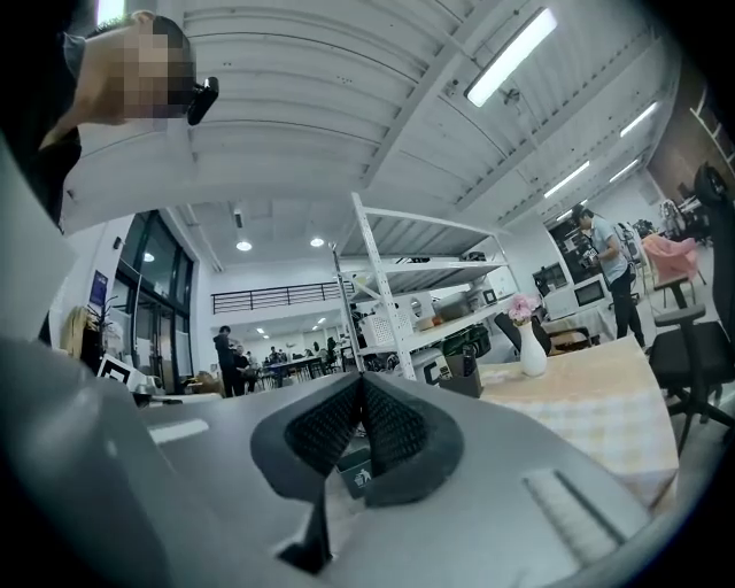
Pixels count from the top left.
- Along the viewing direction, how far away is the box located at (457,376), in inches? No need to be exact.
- around 24 in
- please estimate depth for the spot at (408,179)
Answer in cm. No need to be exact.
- around 214 cm
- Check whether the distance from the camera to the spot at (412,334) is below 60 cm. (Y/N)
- N
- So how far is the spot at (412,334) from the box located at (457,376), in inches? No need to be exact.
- around 25 in
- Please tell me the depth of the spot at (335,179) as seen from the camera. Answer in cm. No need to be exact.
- around 183 cm
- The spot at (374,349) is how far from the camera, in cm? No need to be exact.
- around 107 cm
